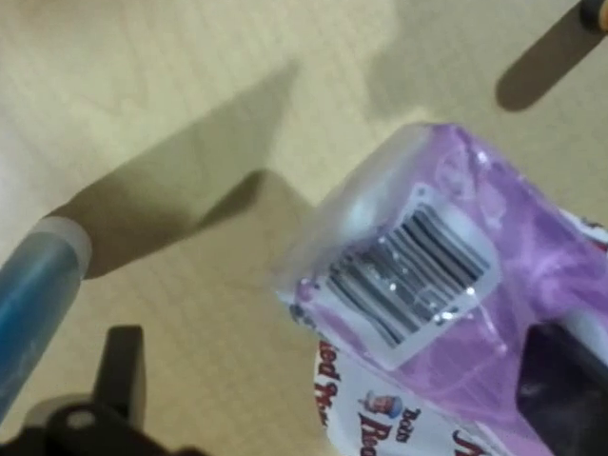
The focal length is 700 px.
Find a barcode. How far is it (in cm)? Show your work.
Position in the image: (406, 282)
Edges: (360, 317), (475, 231)
Span in the image = √((475 − 360)² + (317 − 231)²) = 144 px
Physical span ≈ 3.3 cm
Distance from the camera = focal length × physical span ÷ span in the image = 700 × 3.3 ÷ 144 = 16.0 cm
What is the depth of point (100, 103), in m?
0.25
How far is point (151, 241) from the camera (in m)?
0.28
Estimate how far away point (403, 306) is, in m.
0.17
